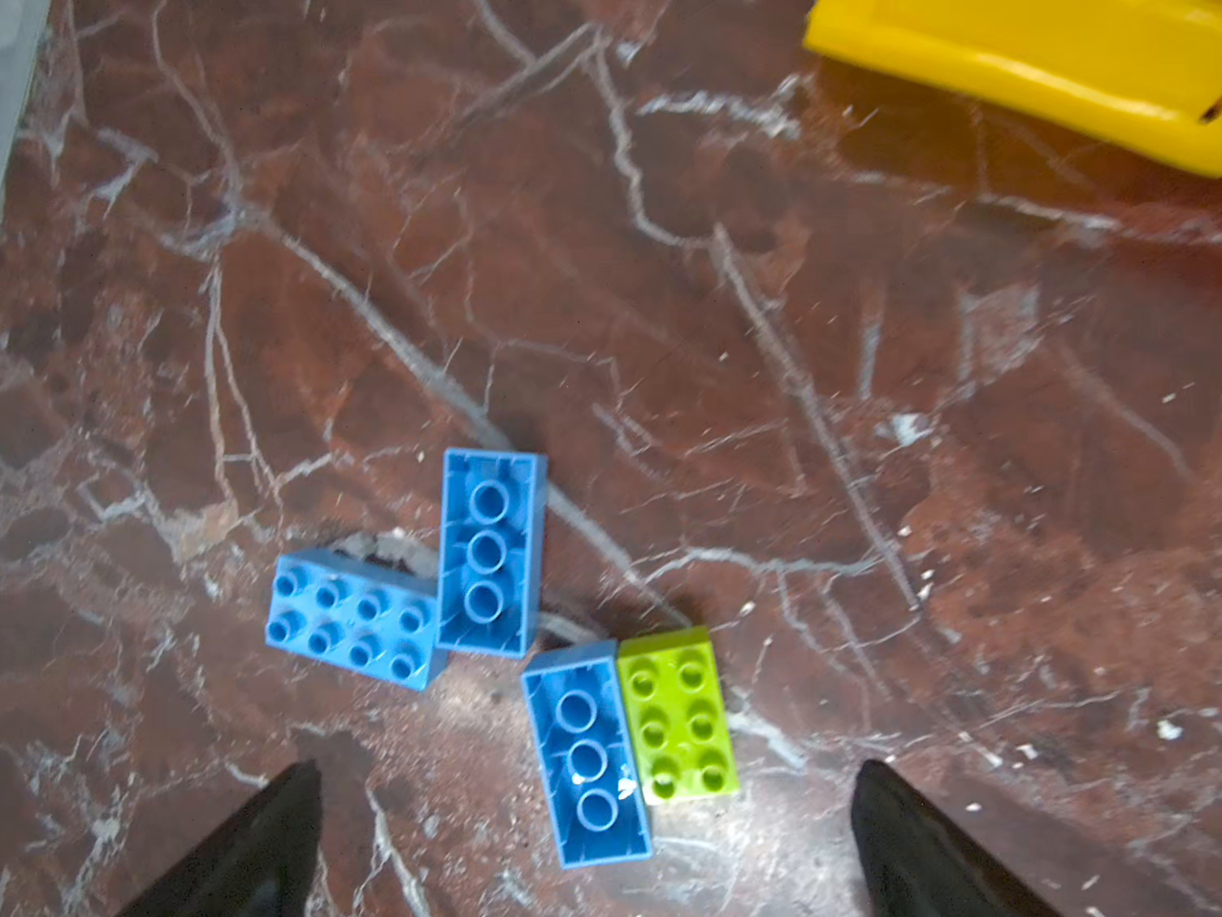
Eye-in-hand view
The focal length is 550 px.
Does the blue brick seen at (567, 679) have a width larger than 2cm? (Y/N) Y
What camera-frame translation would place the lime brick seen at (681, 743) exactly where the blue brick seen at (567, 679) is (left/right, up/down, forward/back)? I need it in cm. 3.8cm left; 1.7cm up; 0.7cm forward
